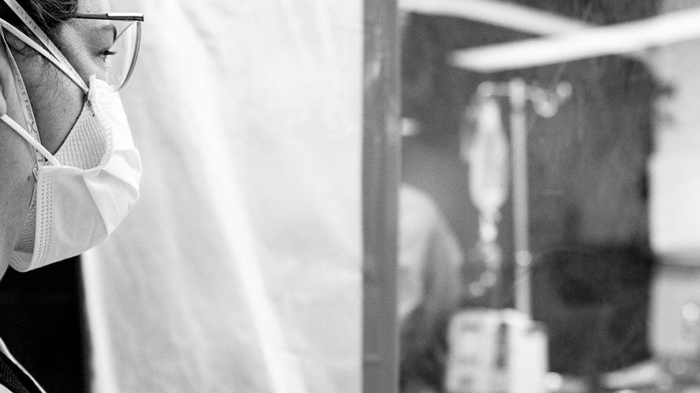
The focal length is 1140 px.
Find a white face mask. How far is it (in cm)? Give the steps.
Position in the image: (79, 181)
Opposite edges: (34, 269), (114, 89)
Size in the image = √((114 − 34)² + (269 − 89)²) = 197 px
True size ≈ 13.3 cm
Depth = focal length × true size / size in the image = 1140 × 13.3 / 197 = 77.0 cm
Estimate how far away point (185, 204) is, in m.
1.08
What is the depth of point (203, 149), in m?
1.07
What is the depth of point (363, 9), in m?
0.97
